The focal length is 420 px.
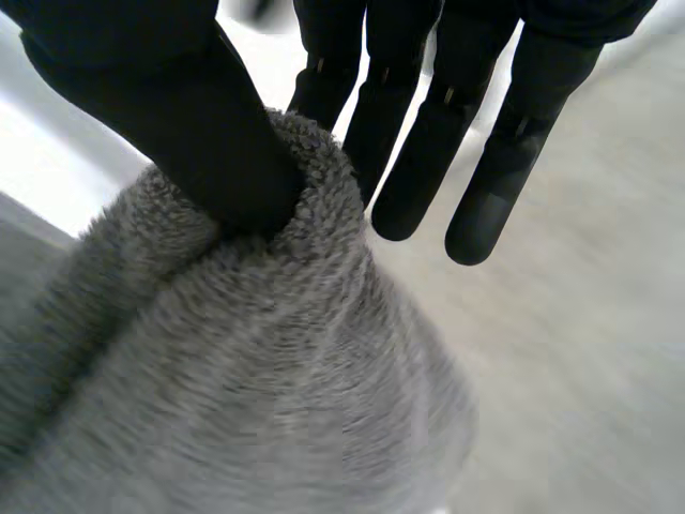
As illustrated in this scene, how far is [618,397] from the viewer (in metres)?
0.56

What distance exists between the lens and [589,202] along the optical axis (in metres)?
0.71

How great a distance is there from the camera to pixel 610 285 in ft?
2.07

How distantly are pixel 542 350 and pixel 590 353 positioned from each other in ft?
0.21

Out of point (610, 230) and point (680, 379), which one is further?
point (610, 230)

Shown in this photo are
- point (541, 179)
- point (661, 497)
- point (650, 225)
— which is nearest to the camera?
point (661, 497)

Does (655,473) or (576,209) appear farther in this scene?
(576,209)

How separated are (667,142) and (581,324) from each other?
0.35 meters

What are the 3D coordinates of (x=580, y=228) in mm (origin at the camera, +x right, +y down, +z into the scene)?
(401, -41, 695)

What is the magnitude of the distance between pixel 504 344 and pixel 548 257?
16.5cm

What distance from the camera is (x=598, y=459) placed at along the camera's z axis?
0.54m

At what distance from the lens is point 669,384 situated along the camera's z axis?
0.54 metres

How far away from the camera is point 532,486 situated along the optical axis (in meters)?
0.56

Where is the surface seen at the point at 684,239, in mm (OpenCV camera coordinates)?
(508, -21, 613)

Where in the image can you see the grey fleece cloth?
[267, 408]

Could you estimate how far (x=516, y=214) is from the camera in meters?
0.77

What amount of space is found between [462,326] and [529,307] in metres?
0.11

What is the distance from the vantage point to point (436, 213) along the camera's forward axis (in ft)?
2.80
